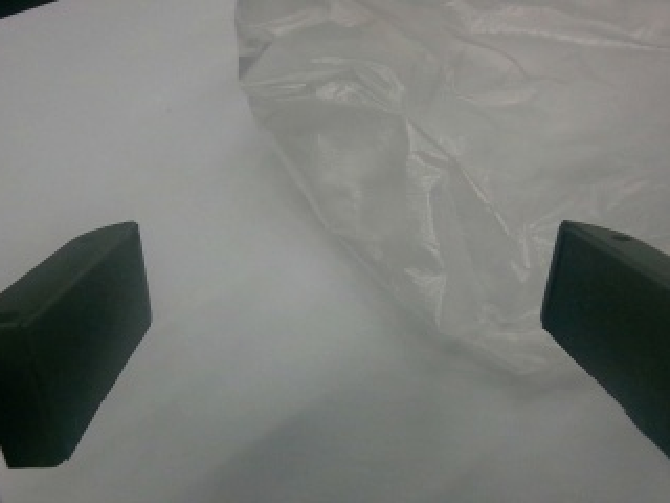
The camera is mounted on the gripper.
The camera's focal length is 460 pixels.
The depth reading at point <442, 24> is 0.12 metres.
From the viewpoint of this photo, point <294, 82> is 0.15 metres away.
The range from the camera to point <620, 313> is 0.08 metres.
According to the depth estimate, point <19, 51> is 0.29 metres from the camera.
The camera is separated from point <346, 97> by 0.15 metres.
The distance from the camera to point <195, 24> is 0.30 metres.
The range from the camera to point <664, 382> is 0.07 metres.
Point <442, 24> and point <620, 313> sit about 0.08 metres from each other.
